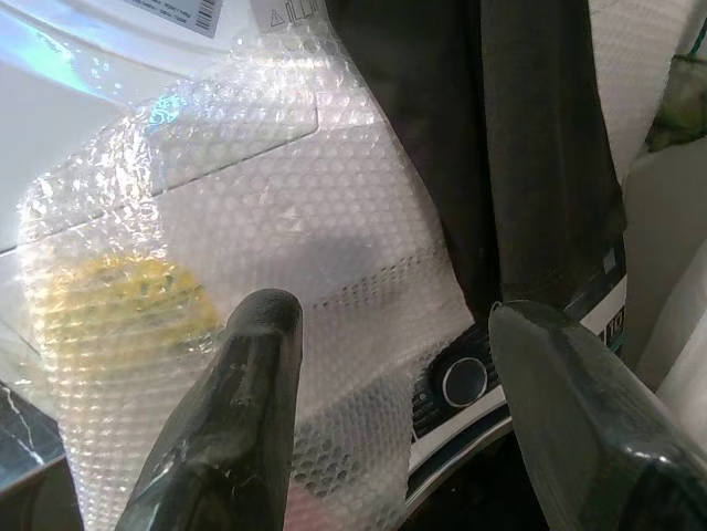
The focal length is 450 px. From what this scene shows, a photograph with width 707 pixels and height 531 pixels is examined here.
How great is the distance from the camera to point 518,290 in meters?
0.30

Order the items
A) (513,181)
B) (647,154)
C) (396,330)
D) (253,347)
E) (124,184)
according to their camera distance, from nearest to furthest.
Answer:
(253,347) < (124,184) < (513,181) < (396,330) < (647,154)

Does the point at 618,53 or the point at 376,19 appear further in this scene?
the point at 618,53

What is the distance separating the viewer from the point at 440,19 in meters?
0.22

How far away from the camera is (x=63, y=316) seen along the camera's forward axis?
7.66 inches

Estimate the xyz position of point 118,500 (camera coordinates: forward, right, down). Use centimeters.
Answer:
(23.1, -12.5, 12.2)

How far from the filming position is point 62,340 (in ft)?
0.65

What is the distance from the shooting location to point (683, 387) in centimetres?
51.3

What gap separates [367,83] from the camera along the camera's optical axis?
24.3cm

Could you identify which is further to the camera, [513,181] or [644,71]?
[644,71]

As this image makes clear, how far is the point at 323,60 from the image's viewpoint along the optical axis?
0.24 meters

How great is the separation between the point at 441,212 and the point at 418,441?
25.9cm

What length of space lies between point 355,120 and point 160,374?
0.17 meters

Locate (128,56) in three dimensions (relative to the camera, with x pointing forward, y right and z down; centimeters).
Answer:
(19.8, -10.3, -9.3)

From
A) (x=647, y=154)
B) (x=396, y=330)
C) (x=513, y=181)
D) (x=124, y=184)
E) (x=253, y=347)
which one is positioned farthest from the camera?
(x=647, y=154)

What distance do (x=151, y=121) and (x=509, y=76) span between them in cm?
17.8

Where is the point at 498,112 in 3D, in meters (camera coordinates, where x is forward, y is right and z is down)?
(0.243, 0.076, -0.084)

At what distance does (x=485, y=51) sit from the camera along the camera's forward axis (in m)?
0.23

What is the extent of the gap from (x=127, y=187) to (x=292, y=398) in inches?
6.22

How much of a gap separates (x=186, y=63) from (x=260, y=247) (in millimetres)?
94

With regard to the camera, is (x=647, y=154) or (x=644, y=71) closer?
(x=644, y=71)

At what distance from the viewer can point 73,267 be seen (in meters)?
0.19

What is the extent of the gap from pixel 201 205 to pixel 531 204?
19.1cm
